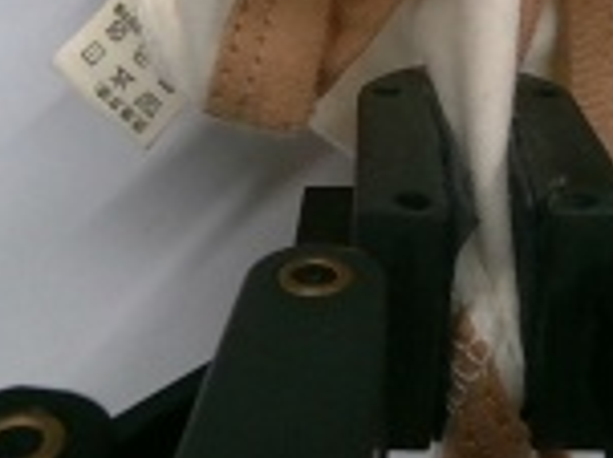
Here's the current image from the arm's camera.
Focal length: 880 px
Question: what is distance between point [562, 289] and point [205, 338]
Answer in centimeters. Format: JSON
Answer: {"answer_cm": 7}

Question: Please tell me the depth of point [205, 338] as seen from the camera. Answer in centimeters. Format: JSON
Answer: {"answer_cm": 13}

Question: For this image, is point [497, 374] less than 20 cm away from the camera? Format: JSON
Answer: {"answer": true}

